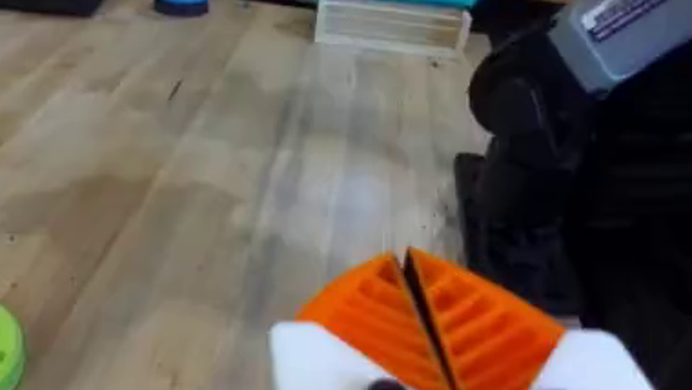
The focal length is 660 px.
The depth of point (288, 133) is 62 centimetres.
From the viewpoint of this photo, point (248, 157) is 57 centimetres away.
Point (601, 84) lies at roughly 44 centimetres from the camera.
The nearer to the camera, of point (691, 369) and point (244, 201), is point (691, 369).
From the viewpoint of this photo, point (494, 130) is 46 centimetres away.
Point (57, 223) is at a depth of 44 centimetres.
